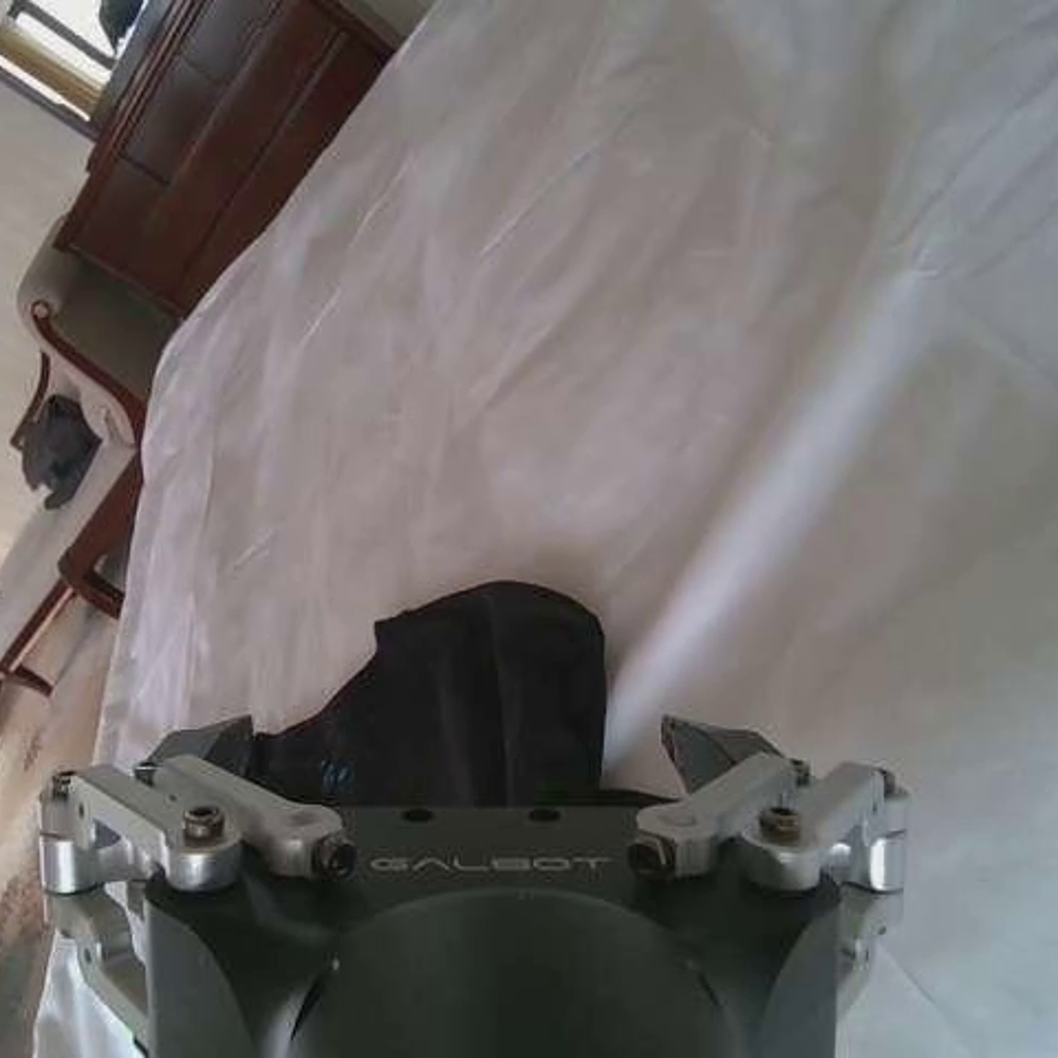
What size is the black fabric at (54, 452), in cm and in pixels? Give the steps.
Actual size ≈ 37.9 cm
Endpoints: (37, 488), (78, 405)
Apparent size = √((78 − 37)² + (488 − 405)²) = 93 px
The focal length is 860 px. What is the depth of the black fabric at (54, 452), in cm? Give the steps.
Distance from the camera = focal length × actual size ÷ apparent size = 860 × 37.9 ÷ 93 = 350.5 cm
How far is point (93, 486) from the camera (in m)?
3.231
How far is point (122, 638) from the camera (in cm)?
112.7
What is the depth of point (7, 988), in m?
2.725
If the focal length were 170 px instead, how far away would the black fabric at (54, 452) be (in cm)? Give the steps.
Distance from the camera = focal length × actual size ÷ apparent size = 170 × 37.9 ÷ 93 = 69.3 cm
